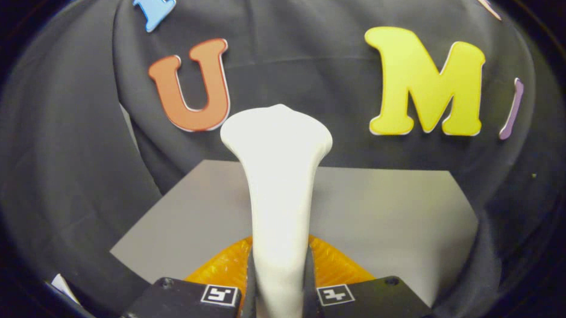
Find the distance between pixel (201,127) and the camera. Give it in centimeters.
51.9 centimeters
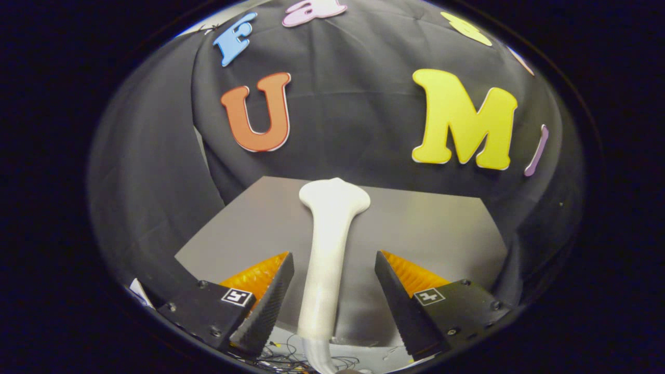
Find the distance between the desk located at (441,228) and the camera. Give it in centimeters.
19.5 centimeters
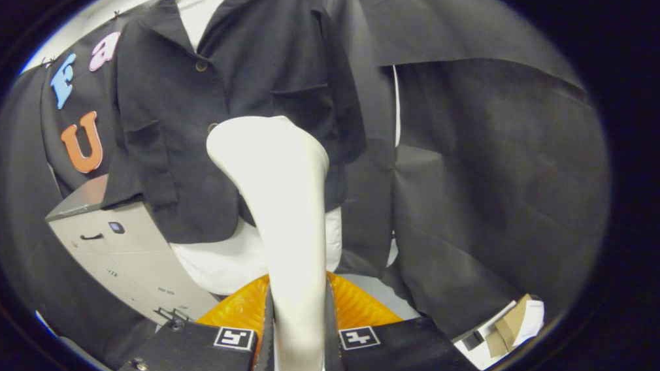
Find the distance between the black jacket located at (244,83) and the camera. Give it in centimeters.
25.9 centimeters
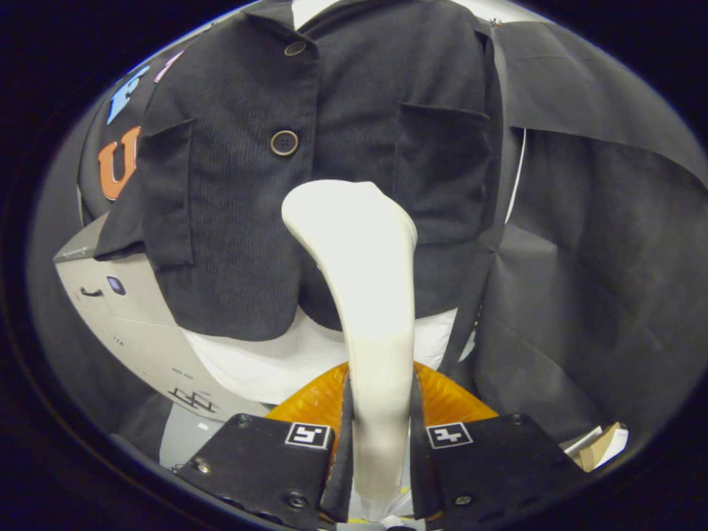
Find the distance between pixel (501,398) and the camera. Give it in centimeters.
74.5 centimeters
